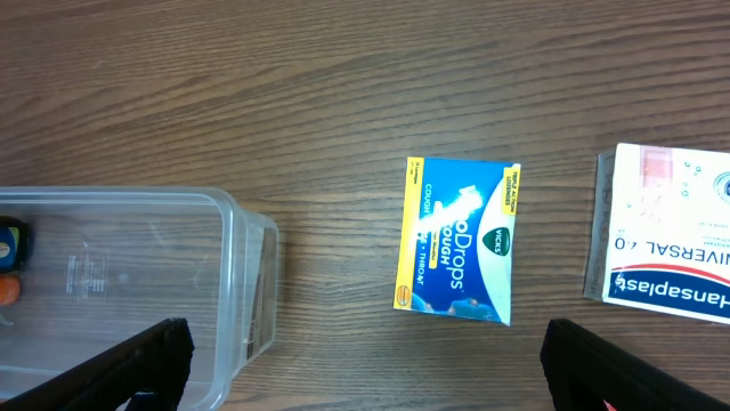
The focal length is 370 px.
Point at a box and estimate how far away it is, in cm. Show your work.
Pixel: (460, 206)
Endpoints: (452, 315), (462, 160)
Apparent size = sqrt((462 - 452)**2 + (315 - 160)**2) = 155 px
True size ~ 11.1 cm
Depth = focal length * true size / apparent size = 370 * 11.1 / 155 = 26.5 cm
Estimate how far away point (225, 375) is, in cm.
21.1
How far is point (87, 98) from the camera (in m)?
0.369
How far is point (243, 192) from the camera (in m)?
0.329
